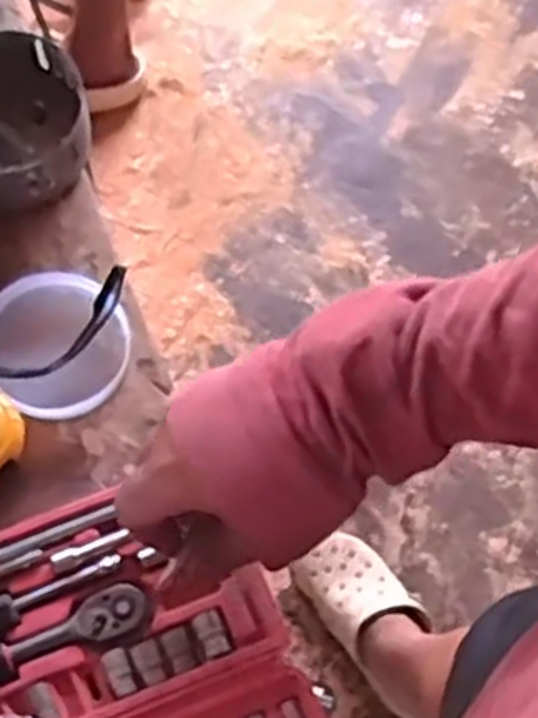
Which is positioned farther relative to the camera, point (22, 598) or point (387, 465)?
point (22, 598)

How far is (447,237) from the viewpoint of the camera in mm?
1587

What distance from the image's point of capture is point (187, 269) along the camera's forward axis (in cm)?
154.6

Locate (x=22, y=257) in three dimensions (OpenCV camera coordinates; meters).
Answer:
(-0.158, -0.063, 0.654)

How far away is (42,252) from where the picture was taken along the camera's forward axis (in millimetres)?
660

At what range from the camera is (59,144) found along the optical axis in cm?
68.2

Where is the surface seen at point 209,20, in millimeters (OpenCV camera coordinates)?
(-100, -524, 1710)

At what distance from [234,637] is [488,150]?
1.229 m

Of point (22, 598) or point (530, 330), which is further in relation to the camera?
point (22, 598)

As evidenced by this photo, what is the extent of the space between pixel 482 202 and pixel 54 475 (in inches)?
45.19

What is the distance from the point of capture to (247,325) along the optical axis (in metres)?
1.506

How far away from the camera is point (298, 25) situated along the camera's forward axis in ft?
5.627

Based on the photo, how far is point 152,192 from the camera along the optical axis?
5.220 ft

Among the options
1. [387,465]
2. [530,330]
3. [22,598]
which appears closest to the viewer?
[530,330]

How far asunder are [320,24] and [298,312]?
493mm

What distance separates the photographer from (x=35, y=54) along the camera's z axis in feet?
2.247

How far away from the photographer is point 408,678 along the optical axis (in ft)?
3.998

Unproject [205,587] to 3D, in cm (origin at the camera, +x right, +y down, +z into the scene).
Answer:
(-3.6, 13.0, 56.4)

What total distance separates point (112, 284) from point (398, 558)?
876 mm

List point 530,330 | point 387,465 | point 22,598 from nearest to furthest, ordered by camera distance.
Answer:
point 530,330 → point 387,465 → point 22,598

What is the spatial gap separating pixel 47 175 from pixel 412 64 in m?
1.136

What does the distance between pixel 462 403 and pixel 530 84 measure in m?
1.361
